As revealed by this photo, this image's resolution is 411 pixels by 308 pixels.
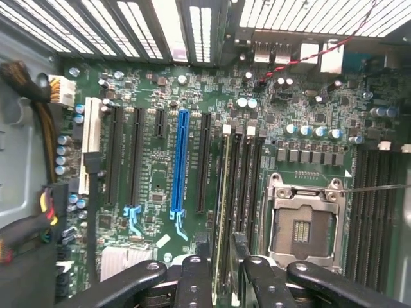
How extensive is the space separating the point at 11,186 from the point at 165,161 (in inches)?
4.77

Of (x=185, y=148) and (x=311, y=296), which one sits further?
(x=185, y=148)

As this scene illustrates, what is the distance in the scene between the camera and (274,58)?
0.221 metres

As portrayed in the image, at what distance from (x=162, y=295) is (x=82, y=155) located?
15.9 cm

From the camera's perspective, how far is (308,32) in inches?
7.63

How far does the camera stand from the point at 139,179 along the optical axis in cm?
23.3

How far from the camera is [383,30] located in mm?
182

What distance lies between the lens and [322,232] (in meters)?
0.230

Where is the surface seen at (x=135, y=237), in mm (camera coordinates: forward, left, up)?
(234, 65, -74)

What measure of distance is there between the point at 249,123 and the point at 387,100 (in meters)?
0.130

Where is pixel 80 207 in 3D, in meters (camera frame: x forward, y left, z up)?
(0.228, 0.113, -0.046)

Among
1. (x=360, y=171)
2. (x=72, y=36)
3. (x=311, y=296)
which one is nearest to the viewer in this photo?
(x=311, y=296)

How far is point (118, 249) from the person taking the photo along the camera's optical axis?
232mm

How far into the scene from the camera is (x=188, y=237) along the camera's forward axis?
0.773 feet

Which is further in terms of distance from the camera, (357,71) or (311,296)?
(357,71)

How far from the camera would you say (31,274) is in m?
0.183

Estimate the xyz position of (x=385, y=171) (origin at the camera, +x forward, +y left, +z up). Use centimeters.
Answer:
(23.0, -16.6, -1.3)

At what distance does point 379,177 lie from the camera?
0.228 meters

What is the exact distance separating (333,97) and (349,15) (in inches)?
3.05

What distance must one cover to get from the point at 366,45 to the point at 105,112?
226 mm

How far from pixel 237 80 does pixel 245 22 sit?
0.055 meters

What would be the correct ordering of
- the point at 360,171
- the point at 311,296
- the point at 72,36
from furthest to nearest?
the point at 360,171, the point at 72,36, the point at 311,296

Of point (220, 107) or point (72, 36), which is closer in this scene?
point (72, 36)
